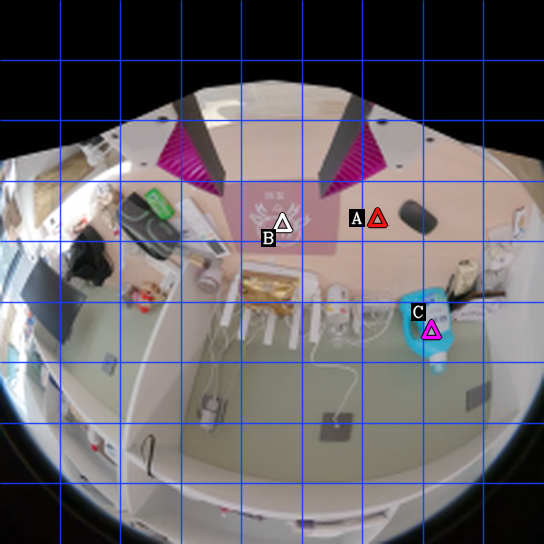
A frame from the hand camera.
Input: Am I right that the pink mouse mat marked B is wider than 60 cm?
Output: No
